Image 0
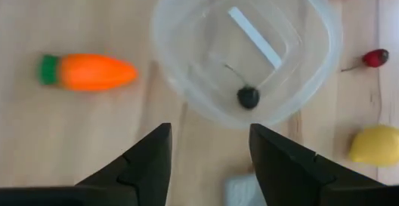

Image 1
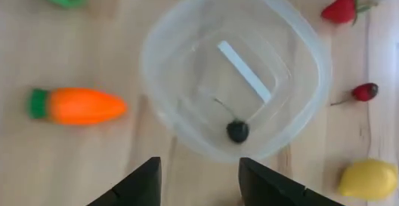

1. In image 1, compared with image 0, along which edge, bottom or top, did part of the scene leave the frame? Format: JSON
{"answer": "bottom"}
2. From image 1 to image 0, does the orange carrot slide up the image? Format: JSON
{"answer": "yes"}
